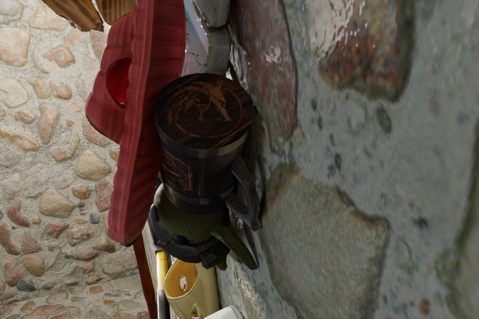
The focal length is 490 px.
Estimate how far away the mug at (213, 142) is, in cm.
42.9
